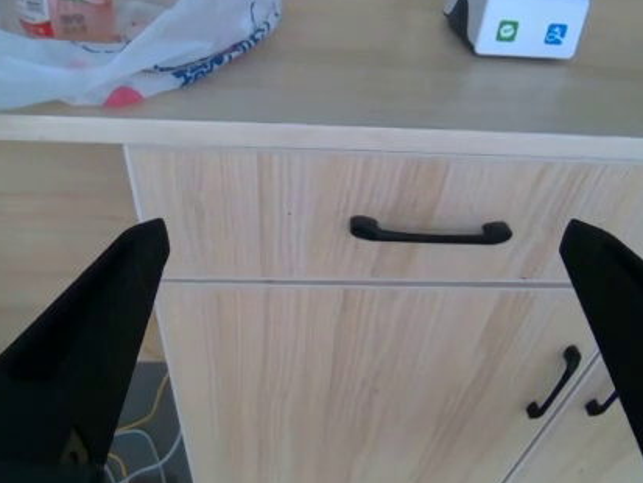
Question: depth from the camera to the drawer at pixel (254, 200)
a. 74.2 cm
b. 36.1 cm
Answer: b

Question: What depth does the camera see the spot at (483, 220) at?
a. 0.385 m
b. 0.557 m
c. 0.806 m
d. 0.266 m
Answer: a

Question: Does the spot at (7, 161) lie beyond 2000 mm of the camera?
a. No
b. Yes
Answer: a

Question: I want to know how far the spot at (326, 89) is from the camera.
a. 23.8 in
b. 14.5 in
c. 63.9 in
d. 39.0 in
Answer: b

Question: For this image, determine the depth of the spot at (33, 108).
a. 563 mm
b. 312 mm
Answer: b

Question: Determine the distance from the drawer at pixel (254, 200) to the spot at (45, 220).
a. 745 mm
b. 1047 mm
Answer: a

